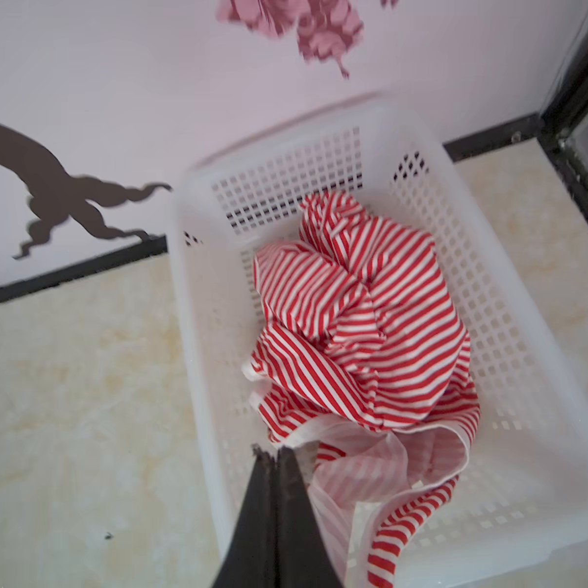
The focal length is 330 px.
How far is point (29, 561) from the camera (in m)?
0.354
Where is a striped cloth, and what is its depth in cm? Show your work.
Pixel: (362, 354)
Opposite edges: (302, 215), (419, 526)
Size in the image = √((419 - 302)² + (526 - 215)²) = 332 px
Actual size ≈ 29.2 cm
Depth = focal length × actual size / size in the image = 330 × 29.2 / 332 = 29.0 cm
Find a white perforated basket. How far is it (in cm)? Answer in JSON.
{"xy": [538, 491], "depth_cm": 22.9}
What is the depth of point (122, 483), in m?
0.361
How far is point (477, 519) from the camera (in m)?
0.230
